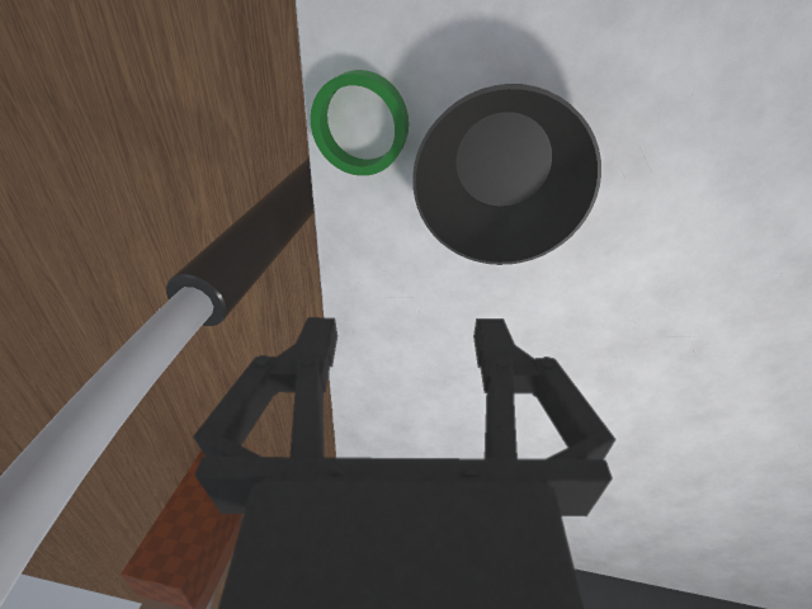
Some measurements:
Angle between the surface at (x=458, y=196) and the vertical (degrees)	39
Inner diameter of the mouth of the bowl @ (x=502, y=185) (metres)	0.158
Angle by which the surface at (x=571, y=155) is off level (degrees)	57
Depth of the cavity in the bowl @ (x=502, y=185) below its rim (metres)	0.066
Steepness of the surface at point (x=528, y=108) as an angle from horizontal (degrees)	51
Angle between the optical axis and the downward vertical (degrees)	37
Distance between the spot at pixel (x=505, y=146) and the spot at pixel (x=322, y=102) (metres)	0.183
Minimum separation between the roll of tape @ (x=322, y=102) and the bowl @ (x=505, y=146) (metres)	0.030
